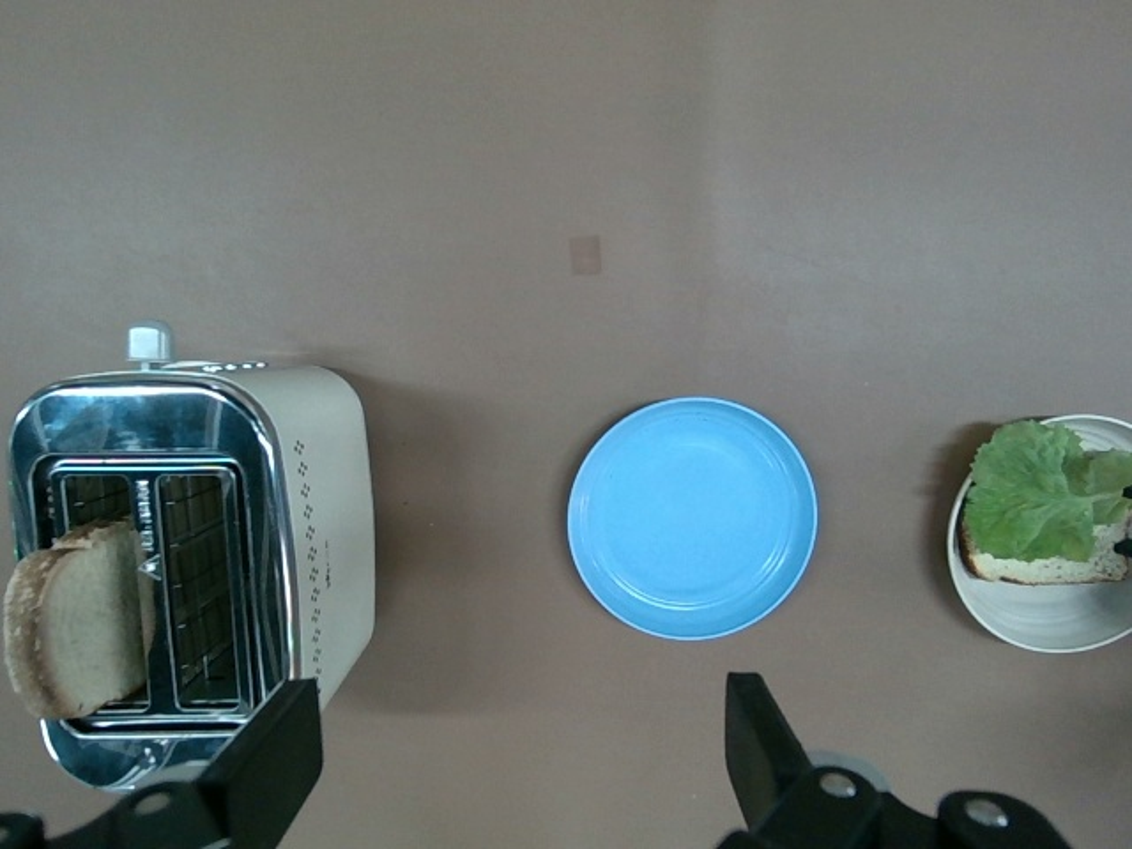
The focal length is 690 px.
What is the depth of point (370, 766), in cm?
59.3
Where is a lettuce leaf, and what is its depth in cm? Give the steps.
Position in the image: (1039, 496)
Edge pixels: (1047, 425), (1047, 556)
Size in pixels = 556 − 425 = 131 px
Physical size ≈ 10.3 cm
Depth = focal length × physical size ÷ size in pixels = 690 × 10.3 ÷ 131 = 54.3 cm
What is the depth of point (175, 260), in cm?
53.4
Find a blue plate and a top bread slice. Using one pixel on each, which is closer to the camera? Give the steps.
Blue plate: pixel (694, 499), depth ≈ 55.6 cm
Top bread slice: pixel (76, 600), depth ≈ 36.2 cm
Compare the depths: 36.2 < 55.6
Answer: top bread slice
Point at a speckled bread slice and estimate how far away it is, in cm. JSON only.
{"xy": [1106, 565], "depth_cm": 55.8}
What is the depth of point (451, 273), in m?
0.538
